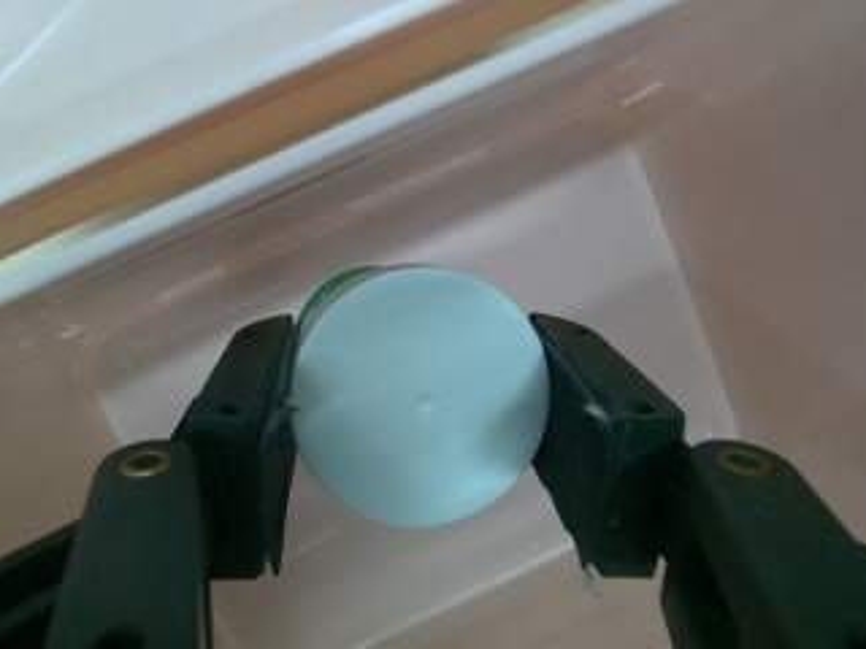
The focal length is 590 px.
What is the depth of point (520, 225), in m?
0.20
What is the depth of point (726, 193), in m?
0.18
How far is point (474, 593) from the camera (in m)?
0.22
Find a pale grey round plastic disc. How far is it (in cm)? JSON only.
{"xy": [420, 385], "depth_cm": 9.0}
